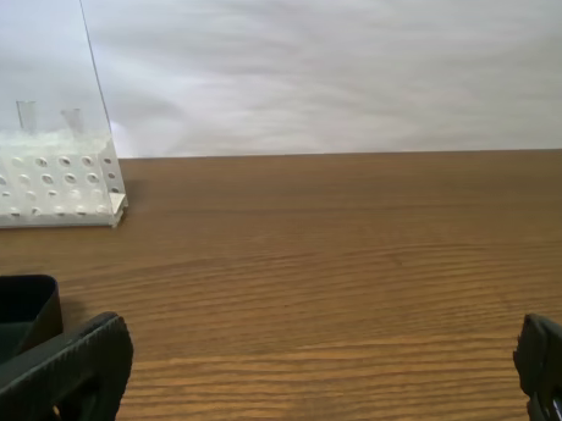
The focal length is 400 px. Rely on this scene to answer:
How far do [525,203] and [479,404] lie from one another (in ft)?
1.111

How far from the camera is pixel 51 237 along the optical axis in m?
0.451

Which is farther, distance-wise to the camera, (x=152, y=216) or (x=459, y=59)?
(x=459, y=59)

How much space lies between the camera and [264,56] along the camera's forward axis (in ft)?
1.843

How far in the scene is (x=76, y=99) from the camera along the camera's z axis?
0.580m

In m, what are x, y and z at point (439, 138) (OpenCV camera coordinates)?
(0.265, -0.121, 0.643)

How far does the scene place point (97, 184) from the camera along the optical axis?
0.441 meters

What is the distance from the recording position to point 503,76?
594 millimetres

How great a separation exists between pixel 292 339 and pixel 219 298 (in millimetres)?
81

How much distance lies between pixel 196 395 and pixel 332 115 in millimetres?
452

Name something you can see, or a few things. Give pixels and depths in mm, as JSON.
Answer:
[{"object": "rack", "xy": [27, 186], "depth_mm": 440}]

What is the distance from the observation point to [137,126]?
60.5 centimetres

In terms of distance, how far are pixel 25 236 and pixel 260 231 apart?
250 mm

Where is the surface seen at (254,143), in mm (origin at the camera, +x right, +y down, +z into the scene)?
(-39, -104, 628)

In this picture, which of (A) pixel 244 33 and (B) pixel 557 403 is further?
(A) pixel 244 33

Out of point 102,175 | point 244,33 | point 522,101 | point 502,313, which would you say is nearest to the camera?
point 502,313

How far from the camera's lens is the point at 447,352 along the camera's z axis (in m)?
0.303

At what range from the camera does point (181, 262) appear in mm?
409
